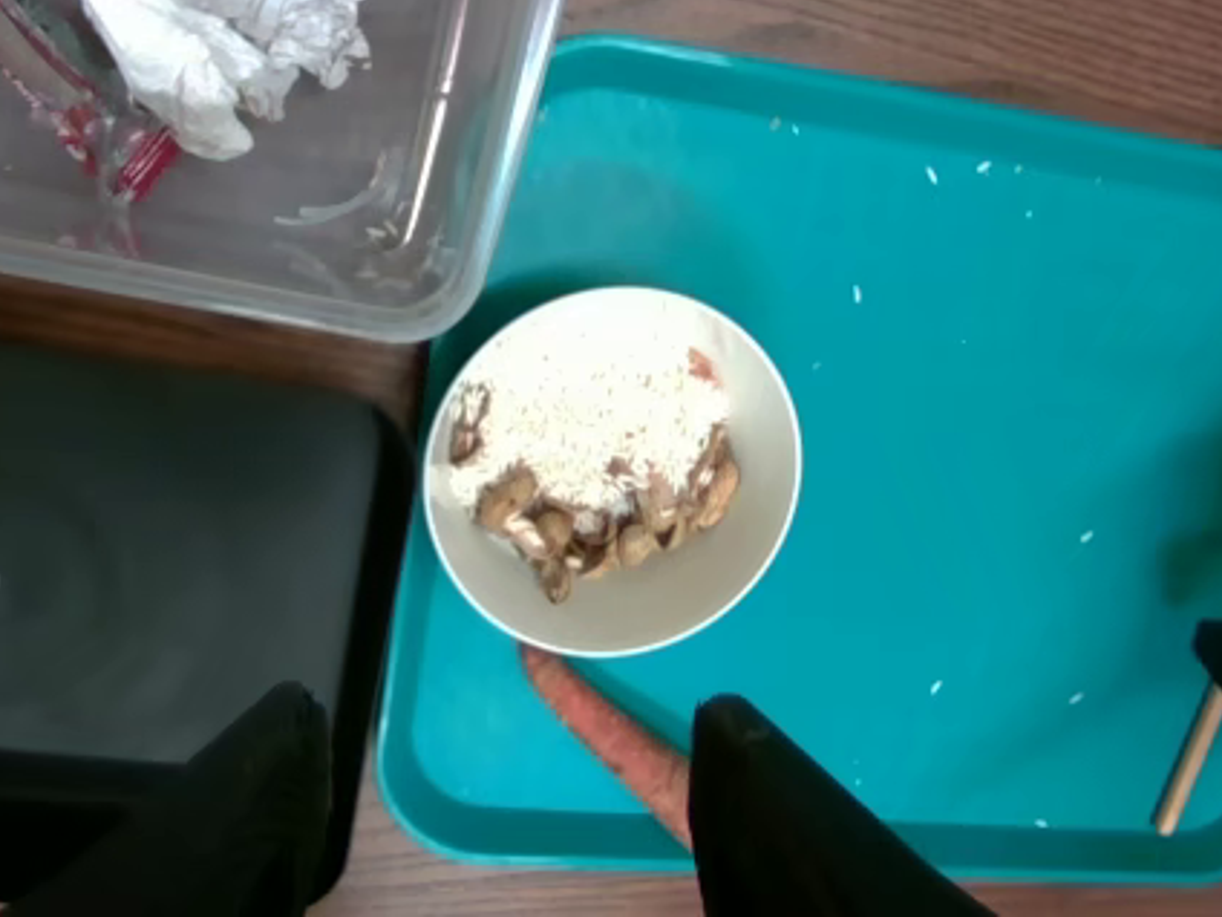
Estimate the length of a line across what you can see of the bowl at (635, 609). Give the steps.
True size ≈ 12.0 cm
Edges: (611, 289), (611, 656)
Apparent size = 656 − 289 = 367 px
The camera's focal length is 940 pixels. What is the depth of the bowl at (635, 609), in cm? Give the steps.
Distance from the camera = focal length × true size ÷ apparent size = 940 × 12.0 ÷ 367 = 30.7 cm
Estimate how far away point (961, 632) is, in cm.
37.7
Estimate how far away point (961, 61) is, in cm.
32.7
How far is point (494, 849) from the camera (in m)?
0.35
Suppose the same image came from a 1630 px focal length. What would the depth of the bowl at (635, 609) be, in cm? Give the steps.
Distance from the camera = focal length × true size ÷ apparent size = 1630 × 12.0 ÷ 367 = 53.3 cm
